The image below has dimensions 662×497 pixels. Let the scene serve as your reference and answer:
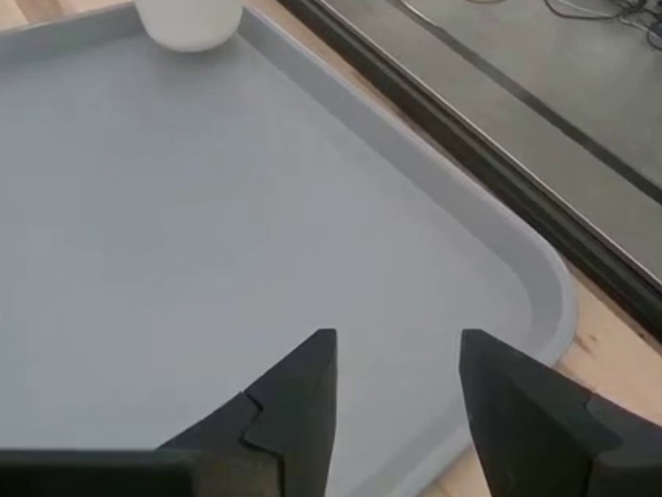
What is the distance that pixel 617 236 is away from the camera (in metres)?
1.571

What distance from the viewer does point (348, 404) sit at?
0.877 ft

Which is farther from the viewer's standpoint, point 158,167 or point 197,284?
point 158,167

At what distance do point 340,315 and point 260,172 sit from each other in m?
0.129

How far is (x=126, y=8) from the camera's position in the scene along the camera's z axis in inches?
17.74

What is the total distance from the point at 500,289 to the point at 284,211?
15.2 centimetres

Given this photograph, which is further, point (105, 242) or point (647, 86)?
point (647, 86)

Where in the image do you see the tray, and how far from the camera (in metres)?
(165, 228), 0.330 metres

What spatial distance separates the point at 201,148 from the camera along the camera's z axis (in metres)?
0.379

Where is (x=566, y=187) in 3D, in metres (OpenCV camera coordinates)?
(0.801, -0.207, 1.698)

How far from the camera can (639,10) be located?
253.8 centimetres

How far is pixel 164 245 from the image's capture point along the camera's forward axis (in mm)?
322

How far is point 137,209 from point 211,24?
16.7 cm

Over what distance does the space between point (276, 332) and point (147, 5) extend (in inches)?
10.96

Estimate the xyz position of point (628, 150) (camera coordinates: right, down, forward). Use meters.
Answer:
(1.113, -0.367, 1.853)

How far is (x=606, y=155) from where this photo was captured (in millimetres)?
1827

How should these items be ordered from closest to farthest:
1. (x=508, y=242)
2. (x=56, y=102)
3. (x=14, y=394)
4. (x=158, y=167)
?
1. (x=14, y=394)
2. (x=508, y=242)
3. (x=158, y=167)
4. (x=56, y=102)

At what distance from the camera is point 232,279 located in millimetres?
311
